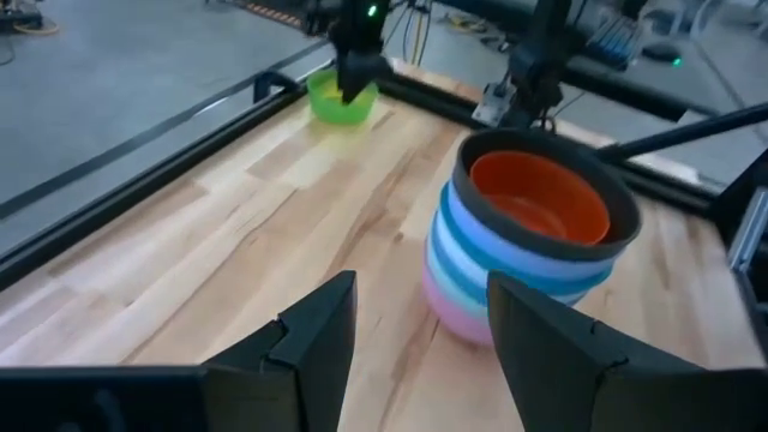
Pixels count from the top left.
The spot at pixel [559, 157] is 16.5 cm above the work surface.
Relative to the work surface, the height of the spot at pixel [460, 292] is 8.7 cm.
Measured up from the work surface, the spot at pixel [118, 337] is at 0.0 cm.
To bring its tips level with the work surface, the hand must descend 25.4 cm.
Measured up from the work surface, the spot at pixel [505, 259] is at 14.3 cm.
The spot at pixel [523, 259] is 15.1 cm above the work surface.
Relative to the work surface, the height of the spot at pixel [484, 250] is 13.9 cm.
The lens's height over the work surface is 34.0 cm.
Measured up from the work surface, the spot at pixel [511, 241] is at 15.9 cm.
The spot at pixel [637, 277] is 0.0 cm above the work surface.
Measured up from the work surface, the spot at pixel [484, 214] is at 16.6 cm.
